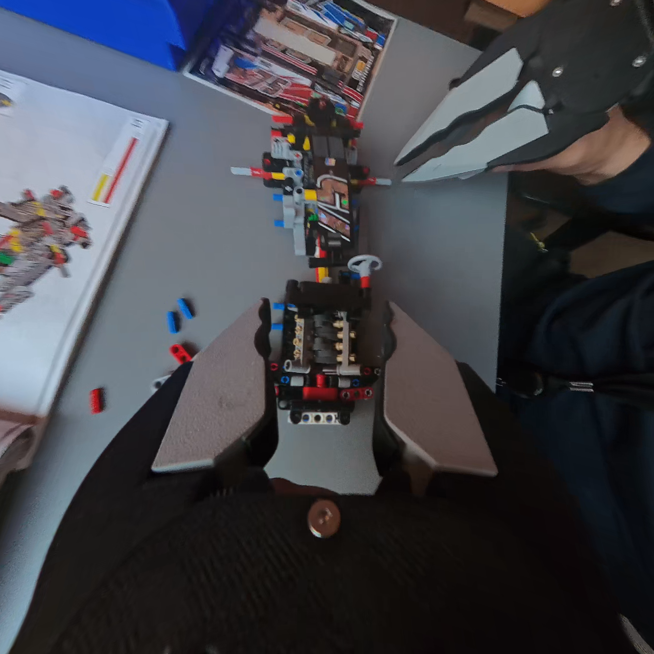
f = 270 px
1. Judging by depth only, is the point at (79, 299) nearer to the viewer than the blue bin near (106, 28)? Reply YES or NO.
YES.
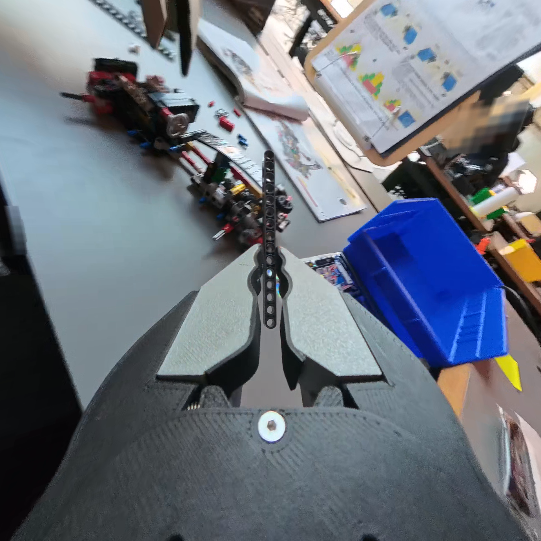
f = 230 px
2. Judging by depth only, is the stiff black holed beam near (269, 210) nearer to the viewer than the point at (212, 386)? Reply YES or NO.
NO.
